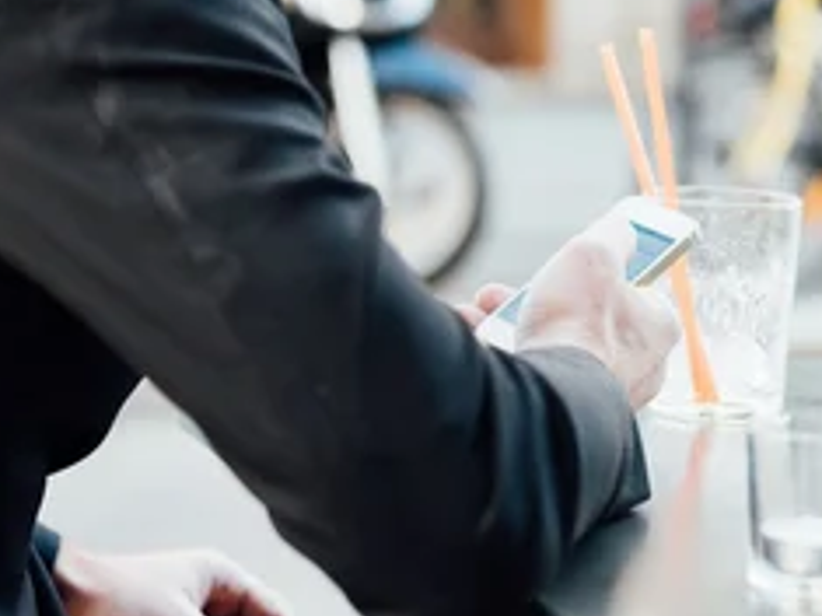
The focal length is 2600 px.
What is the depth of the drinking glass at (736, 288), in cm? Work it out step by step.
Endpoints: (742, 186), (719, 418)
Actual size ≈ 16.8 cm
Size in the image = √((742 − 719)² + (418 − 186)²) = 233 px
Depth = focal length × actual size / size in the image = 2600 × 16.8 / 233 = 187.5 cm
